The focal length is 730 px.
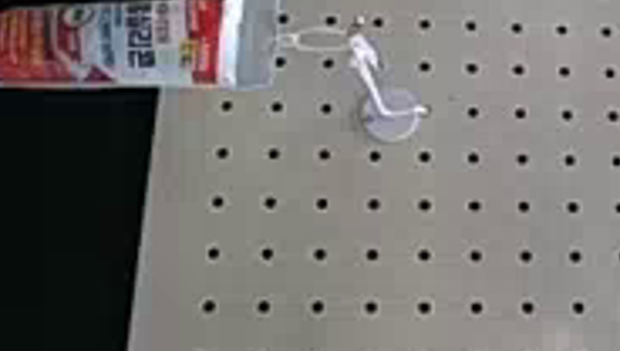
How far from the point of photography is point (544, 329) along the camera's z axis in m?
0.389

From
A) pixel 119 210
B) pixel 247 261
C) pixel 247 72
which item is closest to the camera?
pixel 247 72

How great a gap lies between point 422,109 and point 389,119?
0.021 metres

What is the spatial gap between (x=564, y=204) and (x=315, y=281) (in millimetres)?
149

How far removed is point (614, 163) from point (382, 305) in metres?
0.163

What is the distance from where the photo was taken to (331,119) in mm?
436

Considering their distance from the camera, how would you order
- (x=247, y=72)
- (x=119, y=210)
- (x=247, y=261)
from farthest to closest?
(x=119, y=210) > (x=247, y=261) > (x=247, y=72)

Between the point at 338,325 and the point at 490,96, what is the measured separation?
162 mm

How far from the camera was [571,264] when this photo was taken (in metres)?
0.398

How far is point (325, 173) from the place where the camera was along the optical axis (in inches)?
16.79

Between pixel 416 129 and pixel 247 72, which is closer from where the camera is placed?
pixel 247 72

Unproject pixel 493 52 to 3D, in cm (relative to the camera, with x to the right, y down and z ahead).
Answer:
(11.4, -7.6, 44.1)

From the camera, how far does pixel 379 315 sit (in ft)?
1.311

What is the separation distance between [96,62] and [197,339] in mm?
150

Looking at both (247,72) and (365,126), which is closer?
(247,72)

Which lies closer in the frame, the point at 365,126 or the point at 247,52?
the point at 247,52

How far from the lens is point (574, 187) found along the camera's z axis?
41.1 cm

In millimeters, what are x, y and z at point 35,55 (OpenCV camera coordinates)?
(-128, -57, 376)

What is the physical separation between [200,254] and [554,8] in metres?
0.262

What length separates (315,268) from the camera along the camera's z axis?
1.347ft

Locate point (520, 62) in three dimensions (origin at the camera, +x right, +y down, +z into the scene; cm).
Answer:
(13.0, -7.0, 43.7)

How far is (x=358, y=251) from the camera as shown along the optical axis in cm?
41.1

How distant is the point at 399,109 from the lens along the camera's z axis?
431 mm
